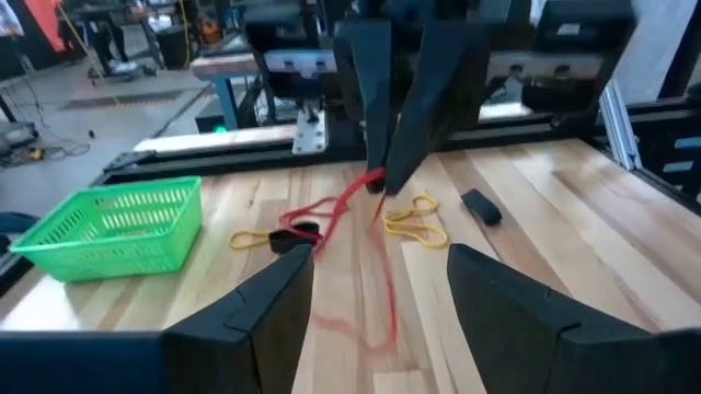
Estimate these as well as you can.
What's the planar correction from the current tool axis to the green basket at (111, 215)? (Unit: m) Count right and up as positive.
(-0.307, -0.109)

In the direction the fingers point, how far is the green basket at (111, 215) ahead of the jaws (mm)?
301

